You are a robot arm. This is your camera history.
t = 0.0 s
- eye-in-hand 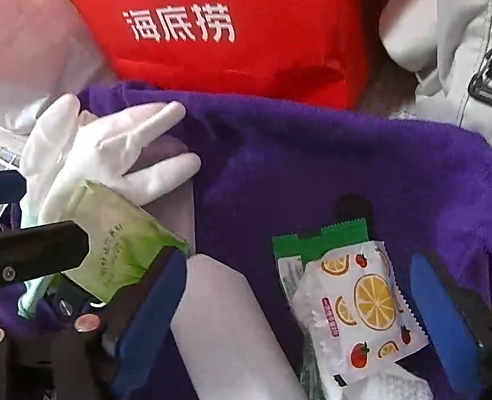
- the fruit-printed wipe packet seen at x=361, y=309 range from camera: 0.154 m.
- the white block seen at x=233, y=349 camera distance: 0.134 m.
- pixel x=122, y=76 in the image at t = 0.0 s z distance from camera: 0.302 m.
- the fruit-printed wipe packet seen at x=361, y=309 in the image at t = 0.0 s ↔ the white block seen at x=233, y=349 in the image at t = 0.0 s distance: 0.063 m.
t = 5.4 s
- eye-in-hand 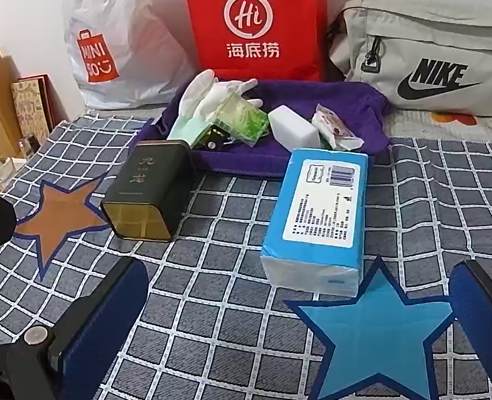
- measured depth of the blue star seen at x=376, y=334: 0.290 m.
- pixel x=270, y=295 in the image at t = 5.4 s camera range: 0.342 m.
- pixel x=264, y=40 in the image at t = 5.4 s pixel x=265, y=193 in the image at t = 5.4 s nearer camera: Pixel x=265, y=193 in the image at t = 5.4 s.
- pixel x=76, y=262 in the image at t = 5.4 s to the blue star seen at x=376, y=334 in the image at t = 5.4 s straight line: 0.344 m.
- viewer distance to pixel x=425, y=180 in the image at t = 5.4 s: 0.405 m.
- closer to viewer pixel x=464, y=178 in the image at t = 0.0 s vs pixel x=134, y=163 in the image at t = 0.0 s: Pixel x=464, y=178 in the image at t = 0.0 s.
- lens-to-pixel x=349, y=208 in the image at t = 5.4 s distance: 0.332 m.
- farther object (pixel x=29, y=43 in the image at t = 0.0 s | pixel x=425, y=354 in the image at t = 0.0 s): Pixel x=29, y=43 in the image at t = 0.0 s.
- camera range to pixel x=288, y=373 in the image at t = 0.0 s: 0.138 m.
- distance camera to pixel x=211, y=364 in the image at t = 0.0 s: 0.134 m.
